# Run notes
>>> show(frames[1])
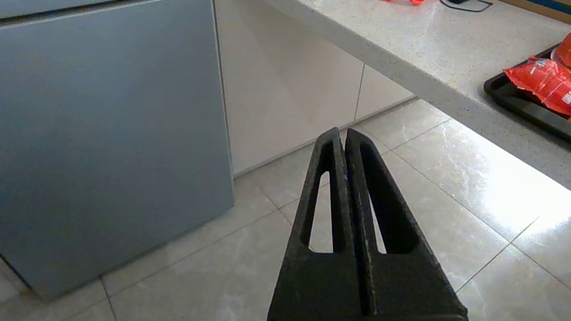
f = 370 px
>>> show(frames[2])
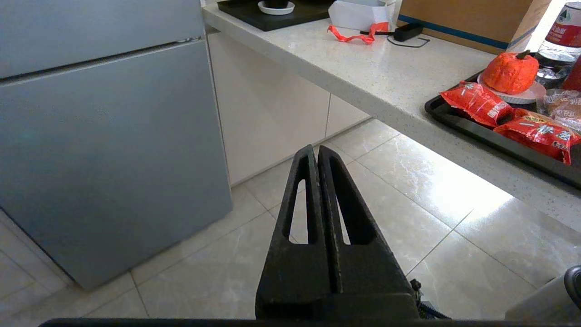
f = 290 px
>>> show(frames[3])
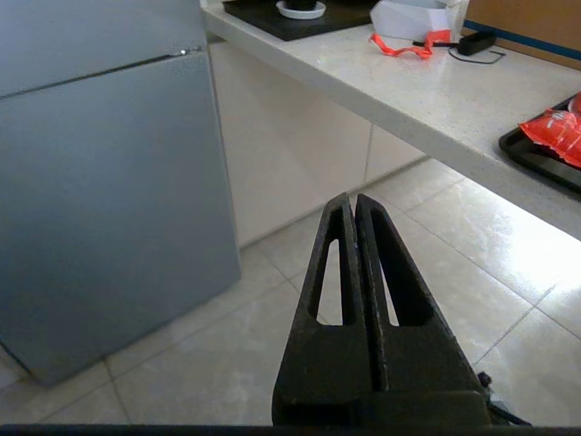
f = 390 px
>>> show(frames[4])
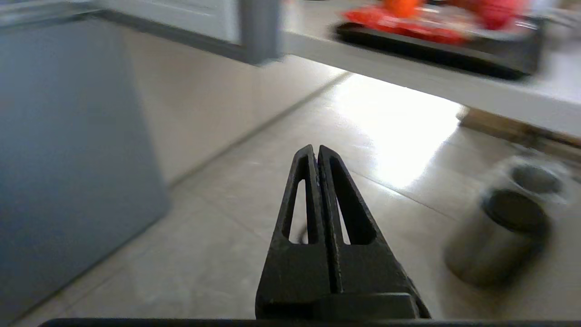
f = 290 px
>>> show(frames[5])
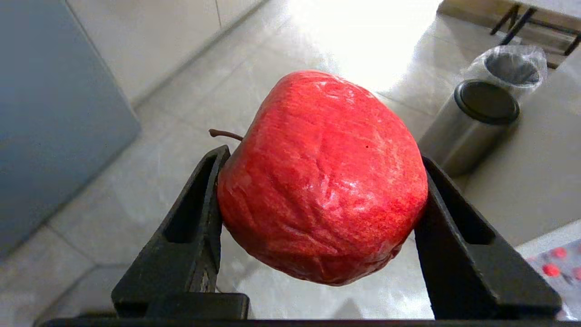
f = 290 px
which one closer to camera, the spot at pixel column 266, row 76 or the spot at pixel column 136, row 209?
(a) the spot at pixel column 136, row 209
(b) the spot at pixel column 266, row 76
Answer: a
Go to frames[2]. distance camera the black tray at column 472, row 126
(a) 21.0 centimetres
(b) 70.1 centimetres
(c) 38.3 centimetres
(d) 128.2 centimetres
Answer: c
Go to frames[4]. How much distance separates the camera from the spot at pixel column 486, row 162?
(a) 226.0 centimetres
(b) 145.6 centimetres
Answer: b
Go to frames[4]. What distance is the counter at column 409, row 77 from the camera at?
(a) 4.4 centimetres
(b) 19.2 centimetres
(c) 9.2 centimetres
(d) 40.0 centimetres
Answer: d
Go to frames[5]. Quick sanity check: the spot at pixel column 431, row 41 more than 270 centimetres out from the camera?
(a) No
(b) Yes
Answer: a
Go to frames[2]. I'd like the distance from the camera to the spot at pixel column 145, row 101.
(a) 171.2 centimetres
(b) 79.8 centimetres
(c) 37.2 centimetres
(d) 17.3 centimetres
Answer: b
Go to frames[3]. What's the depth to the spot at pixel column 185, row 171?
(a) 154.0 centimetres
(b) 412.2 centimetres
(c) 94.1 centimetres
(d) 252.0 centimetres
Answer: c
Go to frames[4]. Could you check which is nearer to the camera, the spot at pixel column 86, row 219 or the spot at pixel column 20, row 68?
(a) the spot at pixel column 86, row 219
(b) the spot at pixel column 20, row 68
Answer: b
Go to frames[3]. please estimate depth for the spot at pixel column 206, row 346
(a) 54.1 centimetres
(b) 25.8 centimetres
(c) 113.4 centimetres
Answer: c
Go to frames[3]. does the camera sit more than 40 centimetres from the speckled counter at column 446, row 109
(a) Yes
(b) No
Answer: a
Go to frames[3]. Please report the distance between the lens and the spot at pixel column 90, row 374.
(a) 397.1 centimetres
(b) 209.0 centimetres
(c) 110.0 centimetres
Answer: c
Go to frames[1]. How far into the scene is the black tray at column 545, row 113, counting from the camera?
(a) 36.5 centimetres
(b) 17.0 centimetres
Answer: a
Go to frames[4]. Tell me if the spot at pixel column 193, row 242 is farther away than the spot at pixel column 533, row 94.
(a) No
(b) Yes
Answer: b
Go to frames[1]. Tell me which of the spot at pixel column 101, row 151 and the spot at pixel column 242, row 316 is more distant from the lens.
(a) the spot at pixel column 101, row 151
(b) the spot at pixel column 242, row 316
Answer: b
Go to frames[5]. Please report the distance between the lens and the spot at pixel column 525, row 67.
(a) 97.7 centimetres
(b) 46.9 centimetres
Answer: a
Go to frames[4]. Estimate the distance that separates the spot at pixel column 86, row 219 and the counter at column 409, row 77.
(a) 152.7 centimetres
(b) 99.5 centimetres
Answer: b
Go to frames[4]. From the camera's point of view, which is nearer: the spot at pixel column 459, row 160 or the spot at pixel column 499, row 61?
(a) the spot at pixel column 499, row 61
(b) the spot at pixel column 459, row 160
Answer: a
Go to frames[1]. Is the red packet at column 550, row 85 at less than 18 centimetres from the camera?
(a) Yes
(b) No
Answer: b
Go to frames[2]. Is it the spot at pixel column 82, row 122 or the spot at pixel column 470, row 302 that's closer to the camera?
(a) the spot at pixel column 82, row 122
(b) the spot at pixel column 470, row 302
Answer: a
